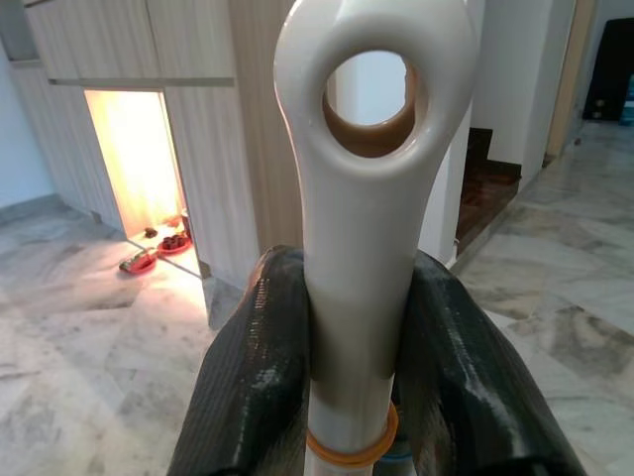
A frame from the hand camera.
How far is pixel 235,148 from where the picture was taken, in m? approximately 1.137 m
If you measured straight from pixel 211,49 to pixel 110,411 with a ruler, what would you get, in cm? approximately 96.4 cm
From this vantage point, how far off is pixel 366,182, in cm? approximately 6.3 cm
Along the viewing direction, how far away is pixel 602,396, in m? approximately 0.986 m
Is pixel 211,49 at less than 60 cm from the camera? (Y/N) N
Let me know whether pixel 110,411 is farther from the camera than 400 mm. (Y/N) Y
